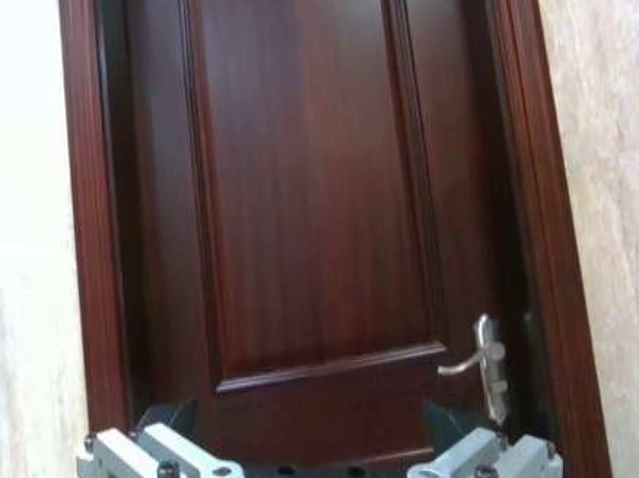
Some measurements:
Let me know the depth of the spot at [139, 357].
~85.4 centimeters.

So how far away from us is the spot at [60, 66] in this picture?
~89.2 centimeters.

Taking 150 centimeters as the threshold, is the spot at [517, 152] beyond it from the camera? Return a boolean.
False

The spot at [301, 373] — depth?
~90.2 centimeters.

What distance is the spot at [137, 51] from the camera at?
~98.4 centimeters.

